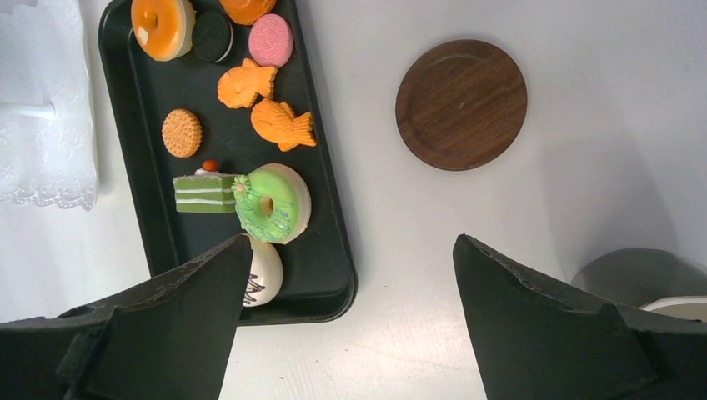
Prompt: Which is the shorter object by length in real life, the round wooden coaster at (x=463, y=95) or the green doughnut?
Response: The green doughnut.

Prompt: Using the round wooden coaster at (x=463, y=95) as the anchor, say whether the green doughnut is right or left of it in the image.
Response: Left.

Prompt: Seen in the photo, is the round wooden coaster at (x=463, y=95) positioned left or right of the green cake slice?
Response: Right.

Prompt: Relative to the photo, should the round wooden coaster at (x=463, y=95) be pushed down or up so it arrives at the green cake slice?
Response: Down.

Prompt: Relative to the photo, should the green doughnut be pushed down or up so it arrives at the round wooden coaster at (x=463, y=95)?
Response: Up.

